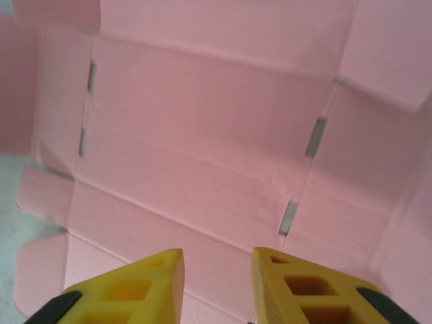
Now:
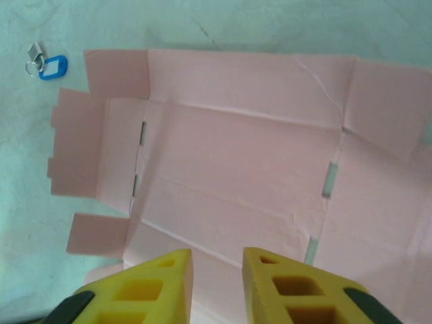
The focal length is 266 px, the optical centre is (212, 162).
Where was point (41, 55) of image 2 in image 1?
out of view
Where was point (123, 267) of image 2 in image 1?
[69, 239]
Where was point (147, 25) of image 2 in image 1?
out of view
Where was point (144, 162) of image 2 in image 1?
[93, 112]
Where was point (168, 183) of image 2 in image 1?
[123, 136]
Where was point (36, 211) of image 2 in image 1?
out of view
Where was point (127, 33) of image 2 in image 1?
out of view
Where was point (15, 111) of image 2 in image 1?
out of view
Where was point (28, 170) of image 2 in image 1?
out of view
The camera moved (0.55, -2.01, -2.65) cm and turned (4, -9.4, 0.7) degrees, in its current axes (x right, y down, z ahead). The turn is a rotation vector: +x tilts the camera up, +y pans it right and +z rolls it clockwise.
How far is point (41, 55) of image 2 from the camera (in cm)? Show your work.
Match in image 1: out of view, so can't triangulate
Estimated depth ≈ 28.9 cm
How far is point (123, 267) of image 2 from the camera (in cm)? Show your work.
Match in image 1: (69, 239)
Lens distortion: small
Without the rotation = (69, 239) rotated by (-4, 9.4, -0.7) degrees = (120, 255)
Shift in y = 255 - 267 = -12 px
Pixels from centre = 255 - 162 = 93 px
Depth = (focal length * move down - pixels from centre * move ahead) / shift = (266 * (-2.01) - 93 * (-2.65)) / (-12) = (-534.66 - (-246.45)) / (-12) = -288.21 / (-12) = 24.0 cm
